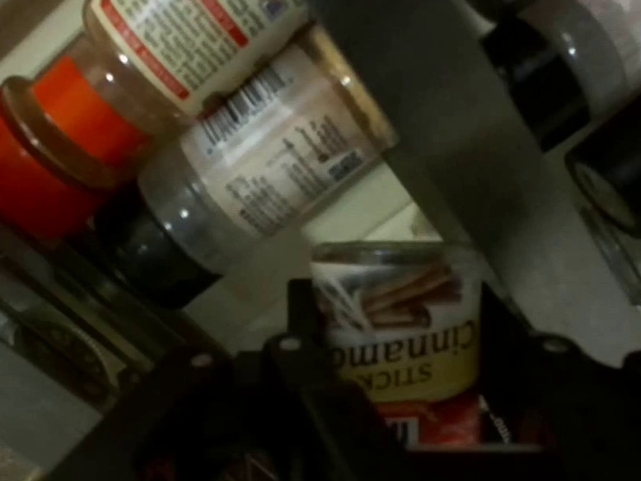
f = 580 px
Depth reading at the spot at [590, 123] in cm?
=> 19.1
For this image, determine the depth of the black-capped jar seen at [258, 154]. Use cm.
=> 16.3
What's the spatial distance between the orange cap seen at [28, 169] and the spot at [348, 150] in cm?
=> 8.8
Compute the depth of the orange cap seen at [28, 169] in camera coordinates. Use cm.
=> 15.2
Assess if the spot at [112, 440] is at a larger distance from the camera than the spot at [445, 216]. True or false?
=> false
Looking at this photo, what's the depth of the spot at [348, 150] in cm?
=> 16.7
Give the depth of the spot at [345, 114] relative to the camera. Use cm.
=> 16.1
